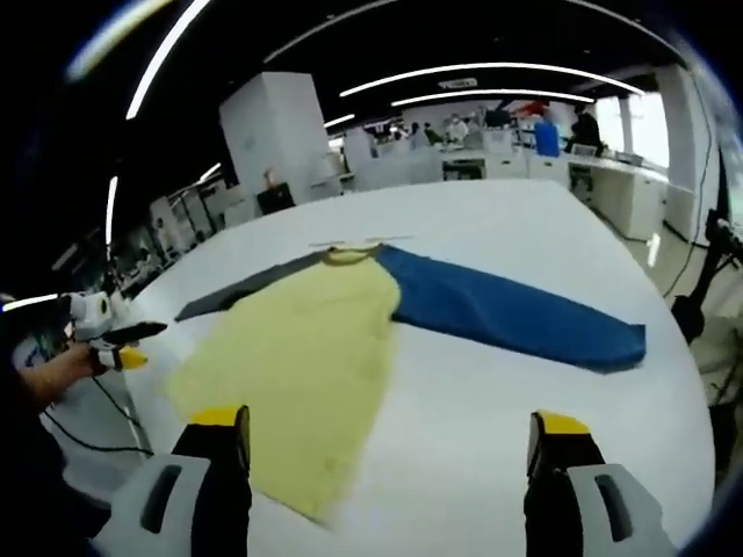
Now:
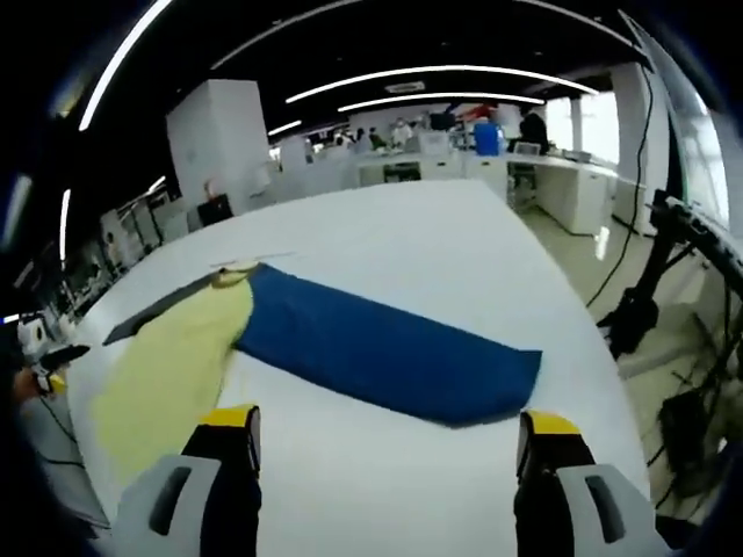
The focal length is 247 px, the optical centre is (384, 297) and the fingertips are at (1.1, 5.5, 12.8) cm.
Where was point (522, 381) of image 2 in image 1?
[635, 346]
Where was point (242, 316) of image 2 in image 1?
[387, 290]
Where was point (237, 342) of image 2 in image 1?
[396, 315]
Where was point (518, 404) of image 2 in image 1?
[635, 361]
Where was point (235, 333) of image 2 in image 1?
[389, 306]
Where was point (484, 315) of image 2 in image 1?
[590, 294]
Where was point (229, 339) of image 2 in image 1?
[382, 311]
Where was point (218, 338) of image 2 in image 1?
[364, 310]
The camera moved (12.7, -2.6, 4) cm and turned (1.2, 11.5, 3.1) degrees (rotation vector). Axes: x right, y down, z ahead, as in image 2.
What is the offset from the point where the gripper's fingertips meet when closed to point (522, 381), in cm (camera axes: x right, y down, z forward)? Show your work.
Match in image 1: (635, 346)
Lens distortion: significant, but it mostly cancels in the depth
Corrected for the turn = (635, 346) rotated by (-1.2, -11.5, -3.1) degrees = (553, 333)
Disparity in y = 333 − 381 = -48 px
Pixels from centre = 333 − 297 = 36 px
Depth = (focal length × move down − pixels from centre × move ahead) / disparity = (247 × (-2.6) − 36 × 4) / (-48) = (-642.2 − 144) / (-48) = -786.2 / (-48) = 16.4 cm
Right of the camera ≈ 10.8 cm
Down from the camera ≈ 6.6 cm
From the fingertips = (right, down, depth) − fingertips = (10.8, 6.6, 16.4) − (1.1, 5.5, 12.8) = (9.7, 1.1, 3.6) cm
Between the fingers? no
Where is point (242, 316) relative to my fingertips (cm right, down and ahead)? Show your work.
Match in image 1: (387, 290)
Lens distortion: too large to triangulate
Depth ≈ 29.9 cm
Right of the camera ≈ -19.5 cm
Down from the camera ≈ 2.6 cm
From the fingertips = (right, down, depth) − fingertips = (-19.5, 2.6, 29.9) − (1.1, 5.5, 12.8) = (-20.6, -2.9, 17.1) cm
Between the fingers? no
